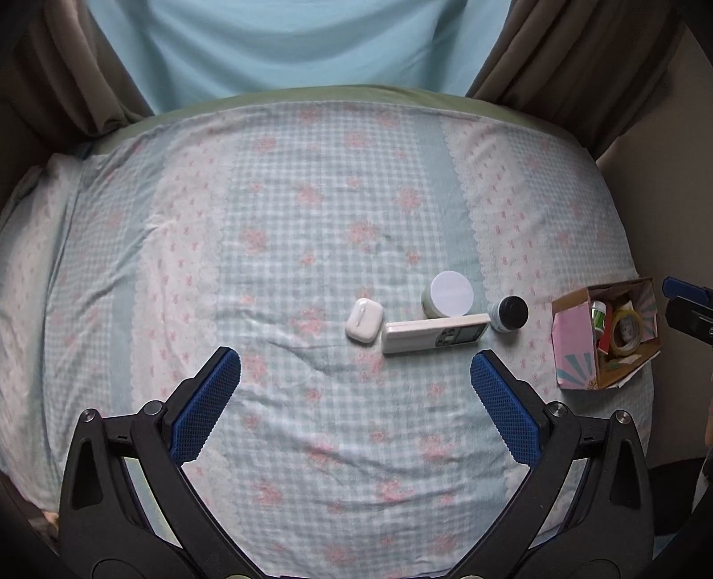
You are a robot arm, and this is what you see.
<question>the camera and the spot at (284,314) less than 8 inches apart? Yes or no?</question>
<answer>no</answer>
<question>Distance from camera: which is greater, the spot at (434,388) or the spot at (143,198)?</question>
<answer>The spot at (143,198) is farther.</answer>
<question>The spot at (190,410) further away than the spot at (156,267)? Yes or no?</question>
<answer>no</answer>
